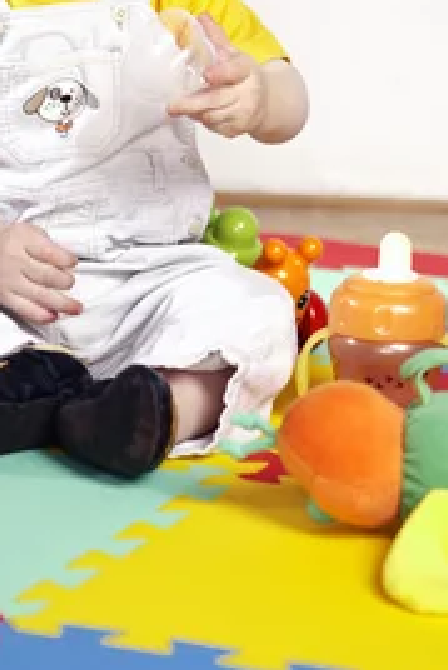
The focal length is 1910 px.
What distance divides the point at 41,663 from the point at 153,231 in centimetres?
56

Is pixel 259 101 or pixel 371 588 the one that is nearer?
pixel 371 588

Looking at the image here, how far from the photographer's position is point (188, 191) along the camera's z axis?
149 cm

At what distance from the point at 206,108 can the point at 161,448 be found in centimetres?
25

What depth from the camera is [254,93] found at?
1338 millimetres

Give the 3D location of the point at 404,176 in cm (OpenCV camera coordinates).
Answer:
(22, -20, 236)

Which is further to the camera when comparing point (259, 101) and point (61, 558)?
point (259, 101)

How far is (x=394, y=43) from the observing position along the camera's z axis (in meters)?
2.32

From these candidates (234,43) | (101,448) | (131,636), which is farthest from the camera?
(234,43)

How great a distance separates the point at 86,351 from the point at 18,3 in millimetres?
266

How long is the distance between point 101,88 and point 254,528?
0.42 metres

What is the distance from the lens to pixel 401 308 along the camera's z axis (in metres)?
1.30

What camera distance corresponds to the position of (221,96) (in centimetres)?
132

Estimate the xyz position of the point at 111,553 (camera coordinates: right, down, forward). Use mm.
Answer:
(-64, 124, 1097)

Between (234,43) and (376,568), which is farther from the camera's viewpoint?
(234,43)

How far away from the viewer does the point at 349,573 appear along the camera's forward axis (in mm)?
1079

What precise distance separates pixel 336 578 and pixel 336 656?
0.36ft

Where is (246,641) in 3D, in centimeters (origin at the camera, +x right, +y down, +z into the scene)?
(1, 15, 98)

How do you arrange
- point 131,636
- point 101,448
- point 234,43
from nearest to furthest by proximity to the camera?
point 131,636
point 101,448
point 234,43

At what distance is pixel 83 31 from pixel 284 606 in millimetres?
556

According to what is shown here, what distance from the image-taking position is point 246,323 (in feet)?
4.31

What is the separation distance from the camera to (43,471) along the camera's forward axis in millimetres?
1253

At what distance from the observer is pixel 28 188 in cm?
142
